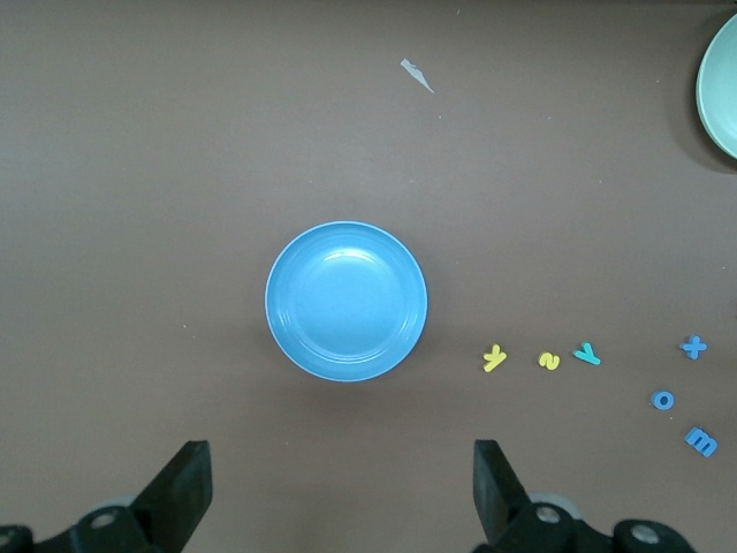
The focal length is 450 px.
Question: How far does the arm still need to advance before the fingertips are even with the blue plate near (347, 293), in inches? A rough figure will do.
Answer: Around 16 in.

